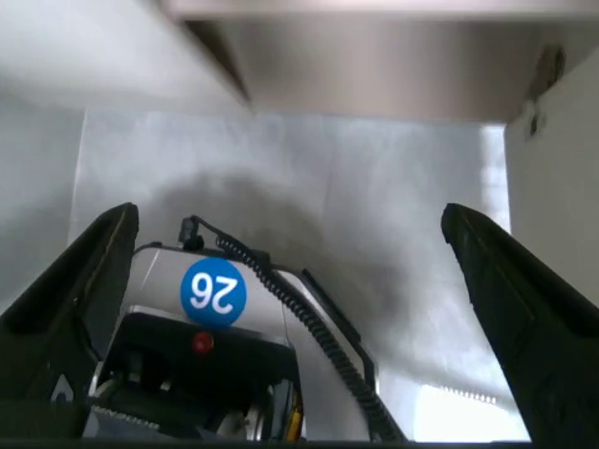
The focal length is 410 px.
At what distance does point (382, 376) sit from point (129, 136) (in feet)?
2.326

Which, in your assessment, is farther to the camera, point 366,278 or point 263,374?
point 366,278

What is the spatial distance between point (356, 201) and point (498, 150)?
25.7 centimetres

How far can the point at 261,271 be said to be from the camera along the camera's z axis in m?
0.550

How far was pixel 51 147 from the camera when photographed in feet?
2.680

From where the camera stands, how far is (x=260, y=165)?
2.655 ft

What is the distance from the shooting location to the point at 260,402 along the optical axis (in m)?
0.560

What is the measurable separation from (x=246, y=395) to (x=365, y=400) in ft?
0.528

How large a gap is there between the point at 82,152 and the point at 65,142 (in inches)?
1.66

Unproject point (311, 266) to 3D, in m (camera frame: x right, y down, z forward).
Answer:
(0.021, 0.081, 0.791)

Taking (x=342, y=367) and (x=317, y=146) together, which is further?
(x=317, y=146)

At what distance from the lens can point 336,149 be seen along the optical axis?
0.787 m

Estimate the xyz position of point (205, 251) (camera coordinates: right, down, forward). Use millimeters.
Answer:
(-138, 39, 586)

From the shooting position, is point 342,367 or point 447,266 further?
point 447,266

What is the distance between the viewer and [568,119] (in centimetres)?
42.3

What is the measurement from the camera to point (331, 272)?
0.786 m

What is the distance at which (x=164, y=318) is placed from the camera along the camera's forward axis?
583 millimetres

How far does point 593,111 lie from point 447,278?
427 millimetres

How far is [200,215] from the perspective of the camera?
2.715 ft

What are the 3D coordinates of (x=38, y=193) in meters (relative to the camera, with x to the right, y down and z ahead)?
(-0.543, -0.064, 0.802)

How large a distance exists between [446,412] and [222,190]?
1.918 feet
